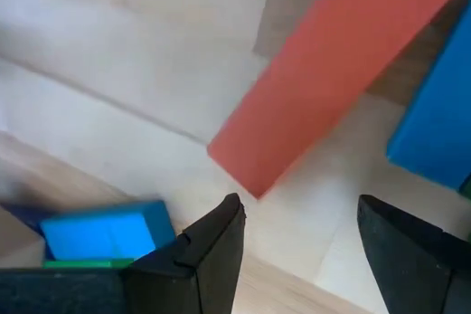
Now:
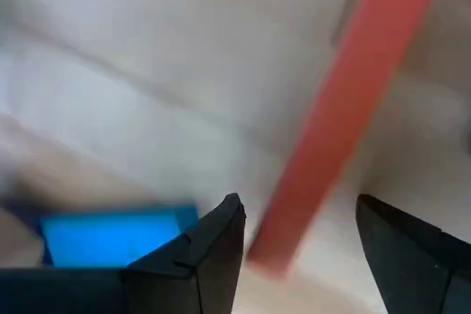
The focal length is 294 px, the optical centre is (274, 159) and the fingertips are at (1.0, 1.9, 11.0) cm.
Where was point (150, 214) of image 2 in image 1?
[126, 213]
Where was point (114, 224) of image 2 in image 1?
[98, 223]
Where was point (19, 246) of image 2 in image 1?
[24, 243]
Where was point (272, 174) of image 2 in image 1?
[223, 176]
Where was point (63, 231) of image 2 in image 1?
[60, 229]
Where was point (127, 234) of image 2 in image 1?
[110, 230]
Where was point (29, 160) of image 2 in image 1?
[27, 170]
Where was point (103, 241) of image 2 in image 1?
[91, 236]
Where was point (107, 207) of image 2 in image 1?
[95, 207]
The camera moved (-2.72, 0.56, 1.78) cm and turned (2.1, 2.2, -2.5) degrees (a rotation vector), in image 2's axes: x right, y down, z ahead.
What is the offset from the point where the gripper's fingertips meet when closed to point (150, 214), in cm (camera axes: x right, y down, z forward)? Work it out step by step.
Same point in image 1: (126, 213)
Lens distortion: small
With the camera's turn undone = (126, 213) rotated by (-2.1, -2.2, 2.5) degrees = (108, 218)
Disparity in x = 108 - 150 = -42 px
Pixels from centre = 108 - 274 = -166 px
Depth = (focal length · move right - pixels from centre · move ahead) / disparity = (294 · (-2.72) - (-166) · 1.78) / (-42) = (-799.68 - (-295.48)) / (-42) = -504.2 / (-42) = 12.0 cm
Right of the camera = (x - centre x) · depth / focal length = (150 - 274) · 12.0 / 294 = -5.1 cm
Down from the camera = (y - centre y) · depth / focal length = (214 - 159) · 12.0 / 294 = 2.2 cm
Offset = (right, down, depth) - fingertips = (-5.1, 2.2, 12.0) - (1.0, 1.9, 11.0) = (-6.1, 0.3, 1.0) cm
Between the fingers? no
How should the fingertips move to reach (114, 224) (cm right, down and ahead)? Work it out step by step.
Same point in image 1: (98, 223)
Lens distortion: small
With the camera's turn undone = (98, 223) rotated by (-2.1, -2.2, 2.5) degrees = (78, 228)
Disparity in x = 78 - 114 = -36 px
Pixels from centre = 78 - 274 = -196 px
Depth = (focal length · move right - pixels from centre · move ahead) / disparity = (294 · (-2.72) - (-196) · 1.78) / (-36) = (-799.68 - (-348.88)) / (-36) = -450.8 / (-36) = 12.5 cm
Right of the camera = (x - centre x) · depth / focal length = (114 - 274) · 12.5 / 294 = -6.8 cm
Down from the camera = (y - centre y) · depth / focal length = (224 - 159) · 12.5 / 294 = 2.8 cm
Offset = (right, down, depth) - fingertips = (-6.8, 2.8, 12.5) - (1.0, 1.9, 11.0) = (-7.8, 0.9, 1.5) cm
Between the fingers? no
